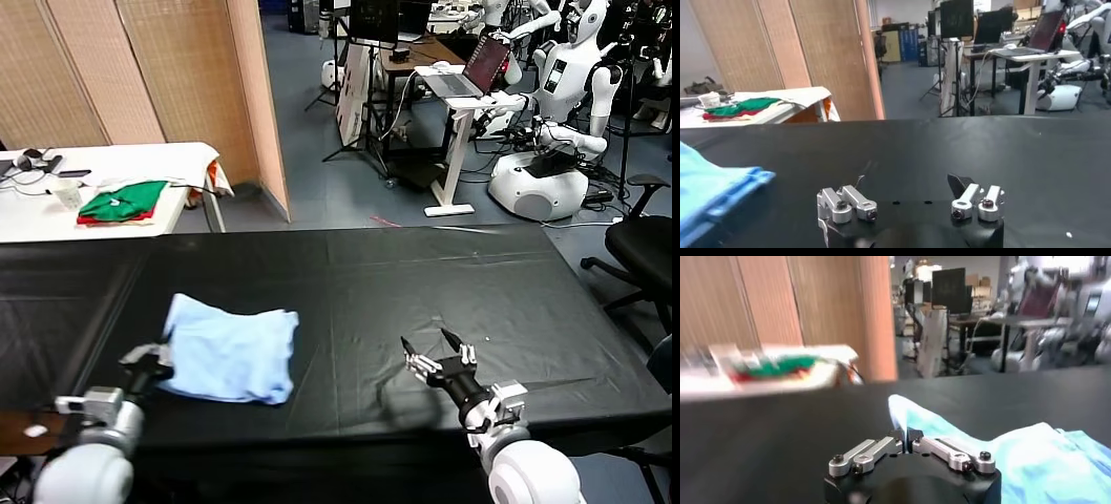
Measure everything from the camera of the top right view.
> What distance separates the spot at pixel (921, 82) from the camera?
4.385 meters
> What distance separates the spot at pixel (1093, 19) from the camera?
1.498 meters
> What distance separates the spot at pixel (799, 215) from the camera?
0.356 meters
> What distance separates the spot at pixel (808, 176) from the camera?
0.452 meters
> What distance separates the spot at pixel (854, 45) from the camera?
1.918 meters
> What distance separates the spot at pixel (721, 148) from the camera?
0.646 meters
